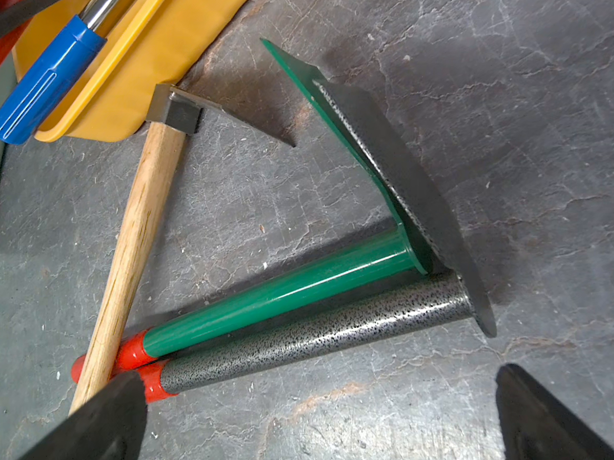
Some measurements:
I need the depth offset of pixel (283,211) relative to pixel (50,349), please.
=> -16.0 cm
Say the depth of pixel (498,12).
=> 18.1 cm
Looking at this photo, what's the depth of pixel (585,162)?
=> 16.1 cm
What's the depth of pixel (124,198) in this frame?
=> 35.4 cm
